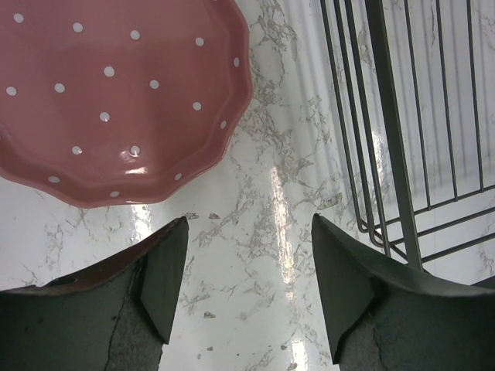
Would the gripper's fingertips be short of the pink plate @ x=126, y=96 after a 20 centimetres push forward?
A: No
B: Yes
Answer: A
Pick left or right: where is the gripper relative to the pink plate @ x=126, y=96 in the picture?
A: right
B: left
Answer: A
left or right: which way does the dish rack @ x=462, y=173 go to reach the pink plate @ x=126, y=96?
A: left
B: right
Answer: A
